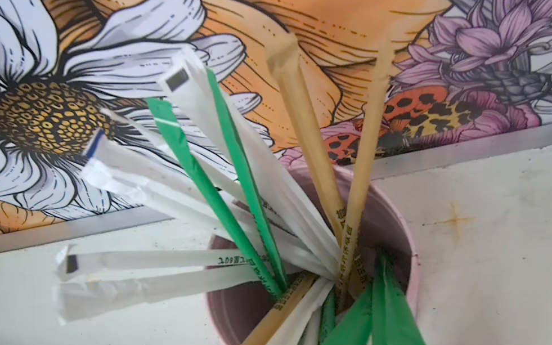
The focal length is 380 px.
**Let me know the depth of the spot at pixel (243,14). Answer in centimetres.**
Approx. 24.5 cm.

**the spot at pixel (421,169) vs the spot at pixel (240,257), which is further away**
The spot at pixel (421,169).

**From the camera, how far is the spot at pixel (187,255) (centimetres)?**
Approx. 18.2 cm.

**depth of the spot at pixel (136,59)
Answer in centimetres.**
Approx. 27.6 cm.

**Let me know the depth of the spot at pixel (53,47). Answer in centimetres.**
Approx. 26.9 cm.

